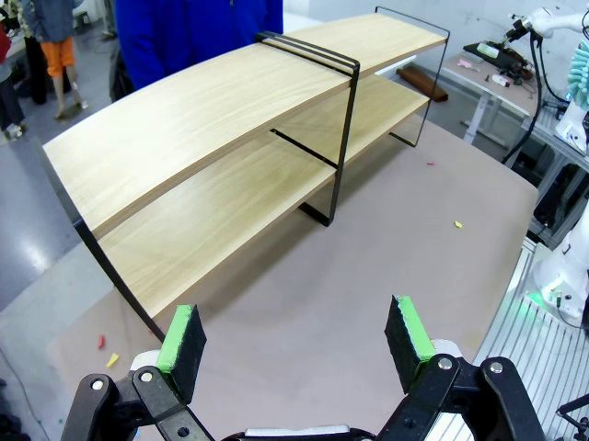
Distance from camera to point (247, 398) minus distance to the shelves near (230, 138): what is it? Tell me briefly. About 13.8cm further away.
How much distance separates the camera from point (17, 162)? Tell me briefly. About 205.9cm from the camera.
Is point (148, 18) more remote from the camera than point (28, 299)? No.
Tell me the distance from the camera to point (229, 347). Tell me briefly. Somewhere near 53.4cm.
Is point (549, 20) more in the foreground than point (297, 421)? No.
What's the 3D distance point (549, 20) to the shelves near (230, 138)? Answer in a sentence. My estimate is 186.8cm.
